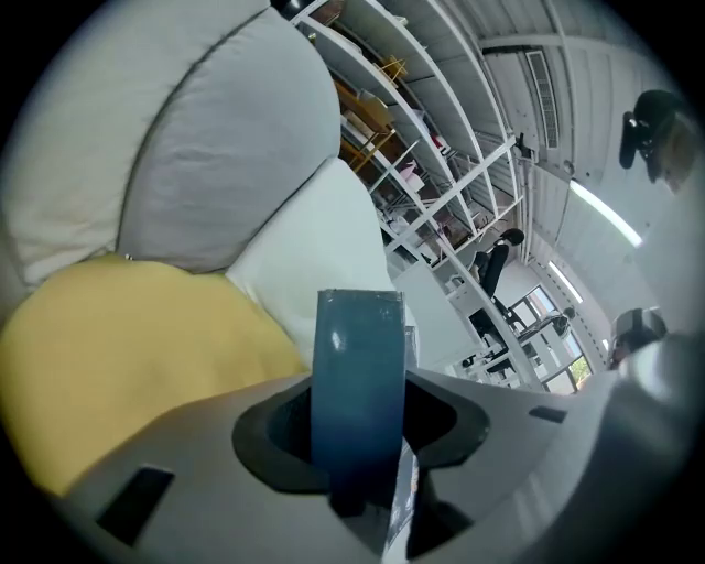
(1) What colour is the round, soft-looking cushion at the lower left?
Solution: The cushion at the lower left is yellow.
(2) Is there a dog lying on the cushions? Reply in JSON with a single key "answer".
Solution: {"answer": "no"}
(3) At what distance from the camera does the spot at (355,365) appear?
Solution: I'd say 0.2 feet.
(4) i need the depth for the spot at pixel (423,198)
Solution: Approximately 6.8 feet.
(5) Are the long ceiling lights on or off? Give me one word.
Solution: On
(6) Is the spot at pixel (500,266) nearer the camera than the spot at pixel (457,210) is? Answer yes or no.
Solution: Yes
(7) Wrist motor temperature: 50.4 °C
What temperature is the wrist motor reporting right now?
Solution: The wrist motor is reporting 50.4 °C.
